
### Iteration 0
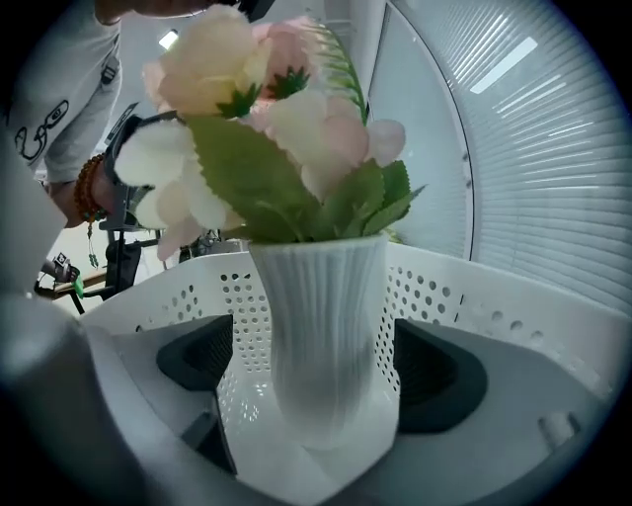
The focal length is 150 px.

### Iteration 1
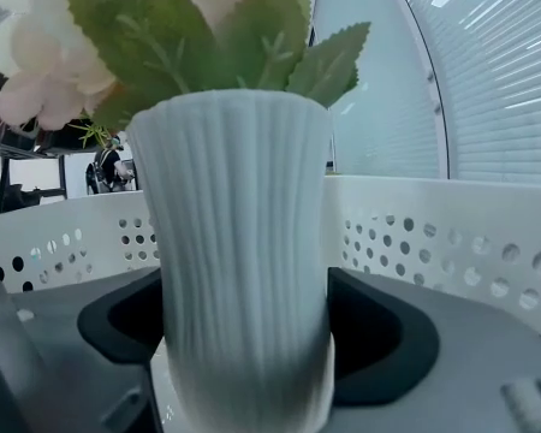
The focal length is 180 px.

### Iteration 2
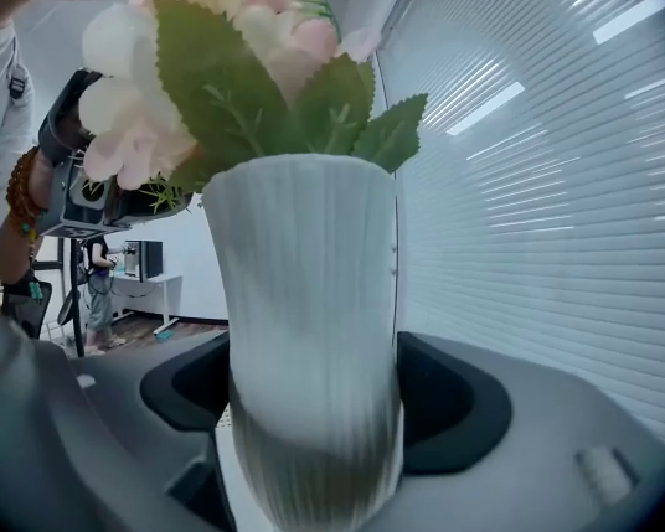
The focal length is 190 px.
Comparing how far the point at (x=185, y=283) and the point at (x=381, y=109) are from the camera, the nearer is the point at (x=381, y=109).
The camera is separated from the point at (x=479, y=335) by 43.2 cm.
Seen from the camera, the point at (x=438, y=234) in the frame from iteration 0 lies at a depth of 63.1 cm.
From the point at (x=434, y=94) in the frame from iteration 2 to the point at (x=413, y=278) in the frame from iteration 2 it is 70.0 cm.
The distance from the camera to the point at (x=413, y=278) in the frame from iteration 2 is 71.7 cm.
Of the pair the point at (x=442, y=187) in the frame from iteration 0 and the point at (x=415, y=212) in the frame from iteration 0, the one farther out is the point at (x=415, y=212) in the frame from iteration 0.
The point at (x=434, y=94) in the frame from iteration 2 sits 46.3 cm from the camera.
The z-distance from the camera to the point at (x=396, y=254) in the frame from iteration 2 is 80.3 cm.
